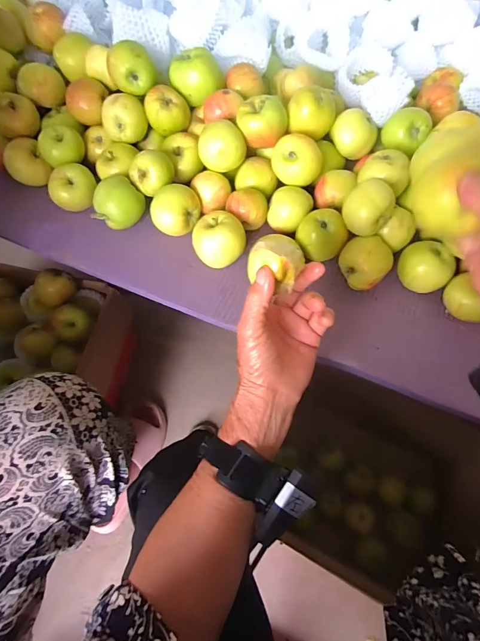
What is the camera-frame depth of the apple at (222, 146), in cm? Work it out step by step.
Edges: (223, 119), (223, 173)
True size parallel to the image plane ≈ 7.4 cm
Size in pixels = 173 - 119 = 54 px
Focal length ≈ 370 px
Distance = focal length * true size / size in pixels = 370 * 7.4 / 54 = 50.7 cm
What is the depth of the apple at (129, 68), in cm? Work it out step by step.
Edges: (133, 41), (133, 95)
True size parallel to the image plane ≈ 7.4 cm
Size in pixels = 95 - 41 = 54 px
Distance = focal length * true size / size in pixels = 370 * 7.4 / 54 = 50.7 cm
